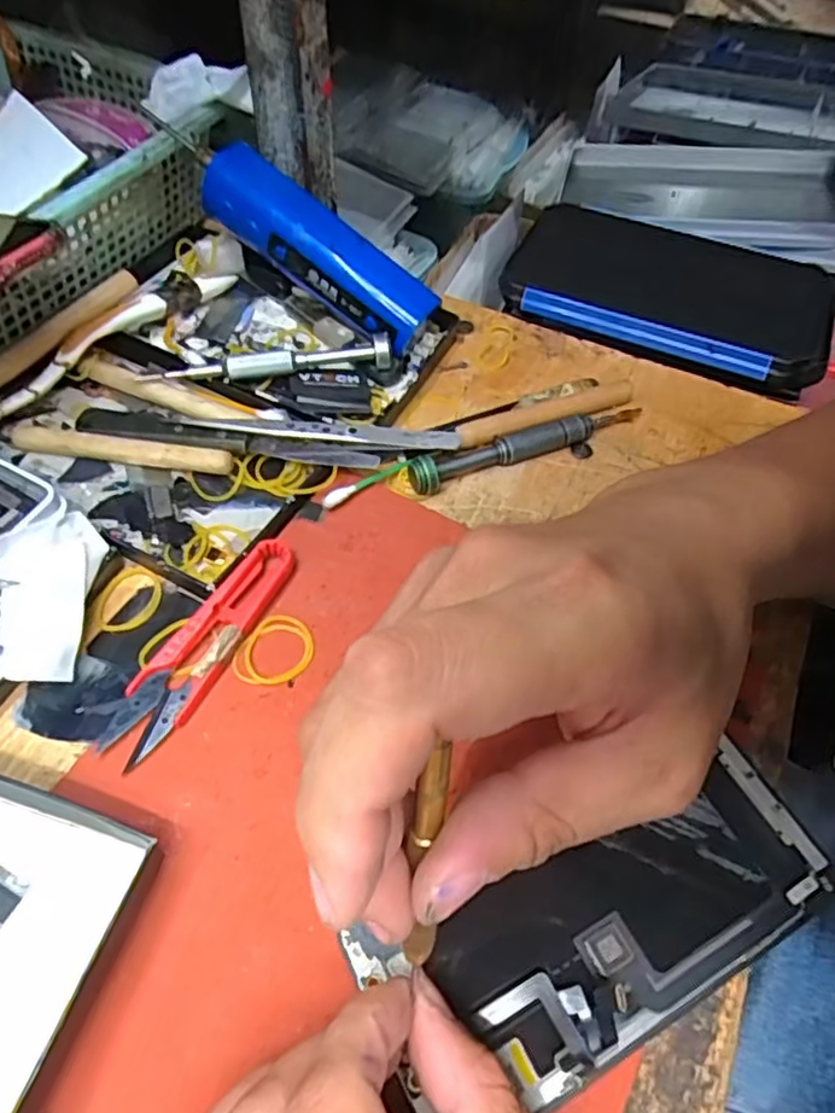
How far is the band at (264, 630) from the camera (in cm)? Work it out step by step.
Opposite edges: (235, 654), (314, 654)
Real span across the view ≈ 3.1 cm
Apparent span = 314 − 235 = 79 px
Focal length ≈ 710 px
Depth = focal length × real span ÷ apparent span = 710 × 3.1 ÷ 79 = 27.9 cm
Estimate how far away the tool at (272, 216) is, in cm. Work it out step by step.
Opposite edges: (141, 107), (420, 328)
Real span across the view ≈ 18.5 cm
Apparent span = √((420 − 141)² + (328 − 107)²) = 356 px
Depth = focal length × real span ÷ apparent span = 710 × 18.5 ÷ 356 = 36.9 cm
